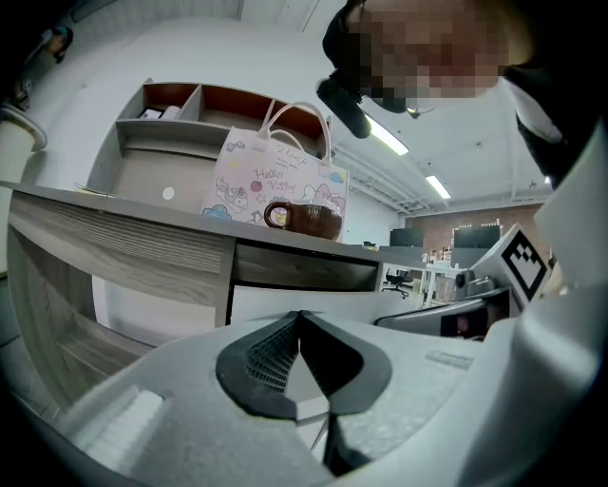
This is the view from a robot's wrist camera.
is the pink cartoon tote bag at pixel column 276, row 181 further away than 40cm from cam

nope

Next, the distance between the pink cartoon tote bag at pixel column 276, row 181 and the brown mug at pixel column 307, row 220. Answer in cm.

about 17cm

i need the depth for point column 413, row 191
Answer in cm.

about 387cm

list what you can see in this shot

A desk with shelves, a cartoon tote bag, a mug, a black-tipped gripper, a person with a blurred face, ceiling lights and an office area in the back.

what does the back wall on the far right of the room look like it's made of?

Reddish brick

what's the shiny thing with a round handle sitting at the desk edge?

It's a brown mug.

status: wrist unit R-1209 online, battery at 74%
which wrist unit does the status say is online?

The wrist unit online is R-1209.

